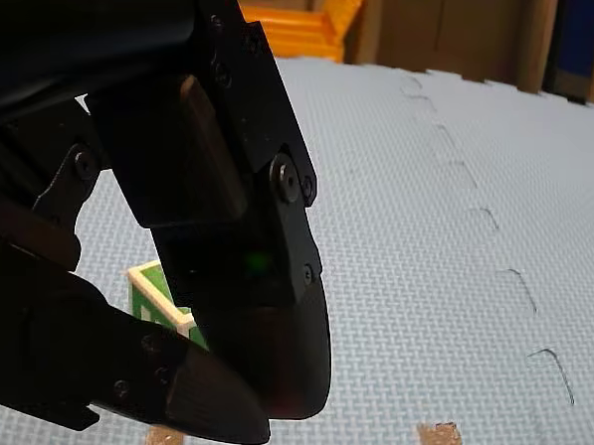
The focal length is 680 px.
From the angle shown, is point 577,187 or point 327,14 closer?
point 577,187

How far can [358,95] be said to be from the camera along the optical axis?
476mm

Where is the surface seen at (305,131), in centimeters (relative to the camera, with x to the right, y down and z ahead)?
(0.5, -5.5, 40.6)

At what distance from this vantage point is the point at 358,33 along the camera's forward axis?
158.5cm

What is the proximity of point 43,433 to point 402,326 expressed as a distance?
5.43 inches

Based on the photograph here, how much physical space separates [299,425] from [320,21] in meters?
1.78

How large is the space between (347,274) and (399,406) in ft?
0.25

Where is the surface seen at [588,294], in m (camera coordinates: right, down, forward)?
(0.138, 0.032, 0.286)

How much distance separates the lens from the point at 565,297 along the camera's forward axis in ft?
0.92

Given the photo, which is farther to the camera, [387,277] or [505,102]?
[505,102]

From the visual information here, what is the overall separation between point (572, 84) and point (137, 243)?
245.2cm

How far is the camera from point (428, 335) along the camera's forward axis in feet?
0.82

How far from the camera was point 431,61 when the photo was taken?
2.34 m

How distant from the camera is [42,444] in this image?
0.18 meters

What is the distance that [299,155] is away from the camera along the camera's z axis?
0.395 feet

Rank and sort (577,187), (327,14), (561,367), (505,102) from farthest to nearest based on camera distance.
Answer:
(327,14) → (505,102) → (577,187) → (561,367)

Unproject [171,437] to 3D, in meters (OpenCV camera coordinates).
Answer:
(-0.037, 0.064, 0.193)

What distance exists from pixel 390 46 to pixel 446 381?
2.22 meters

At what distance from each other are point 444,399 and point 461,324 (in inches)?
1.80

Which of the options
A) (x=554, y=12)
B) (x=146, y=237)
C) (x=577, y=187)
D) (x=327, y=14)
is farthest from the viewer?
(x=554, y=12)

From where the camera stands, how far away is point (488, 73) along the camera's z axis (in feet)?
7.71

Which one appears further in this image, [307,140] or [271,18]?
[271,18]

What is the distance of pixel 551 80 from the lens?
2.37 meters
